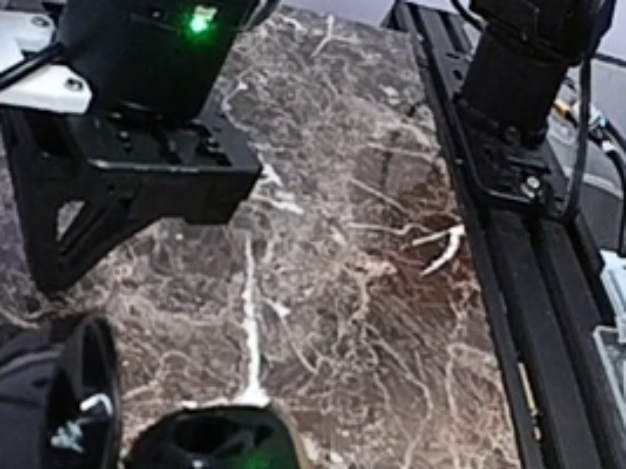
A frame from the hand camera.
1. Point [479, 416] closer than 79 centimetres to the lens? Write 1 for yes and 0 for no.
1
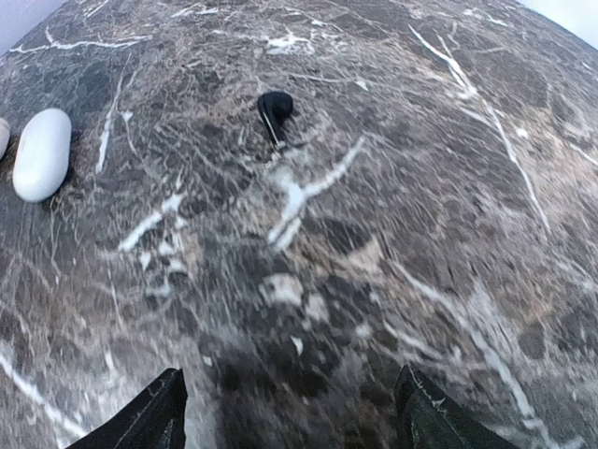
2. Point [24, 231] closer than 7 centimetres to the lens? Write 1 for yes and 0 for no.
0
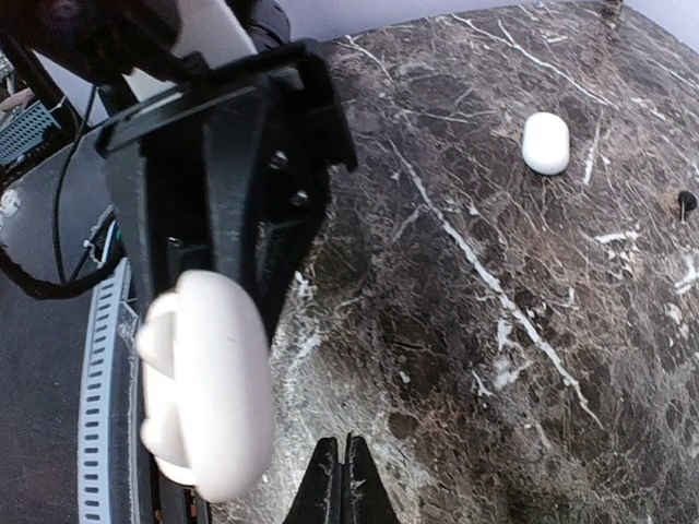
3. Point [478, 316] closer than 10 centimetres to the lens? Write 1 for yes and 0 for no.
0
